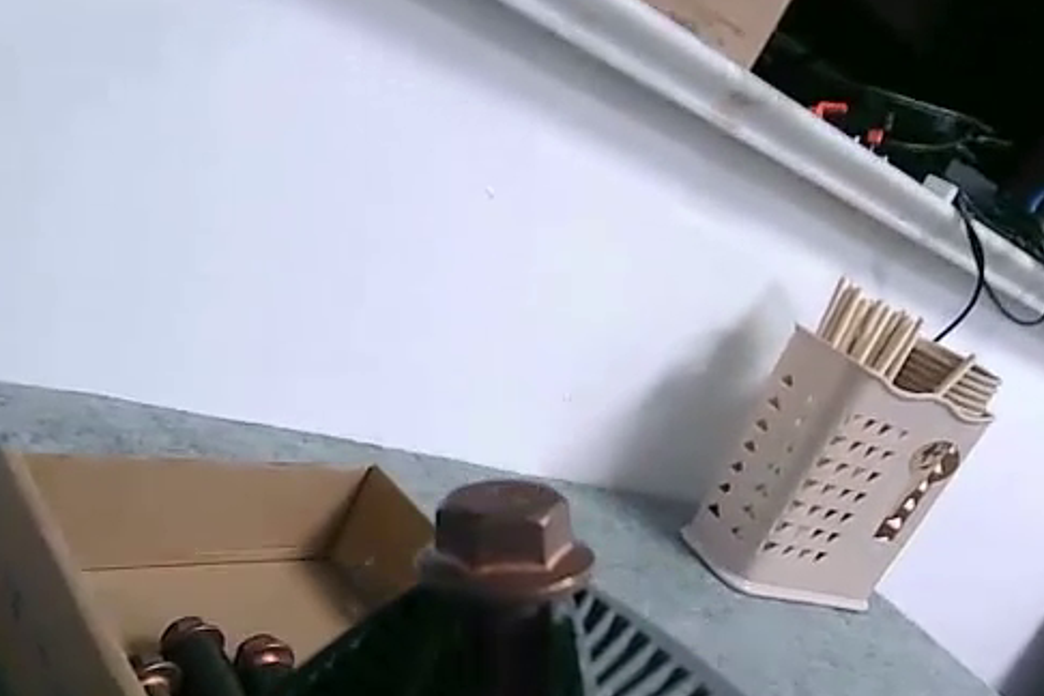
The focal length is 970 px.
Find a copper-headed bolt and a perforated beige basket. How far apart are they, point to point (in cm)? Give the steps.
Copper-headed bolt: at (263, 664), depth ≈ 31.7 cm
Perforated beige basket: at (845, 456), depth ≈ 61.1 cm
Difference in the image plane ≈ 29.2 cm
Depth difference = 61.1 − 31.7 = 29.4 cm
Straight-line distance = √(difference in the image plane² + depth difference²) = √(29.2² + 29.4²) = 41.4 cm
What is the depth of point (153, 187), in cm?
43.2
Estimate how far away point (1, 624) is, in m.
0.288
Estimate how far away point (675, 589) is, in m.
0.583
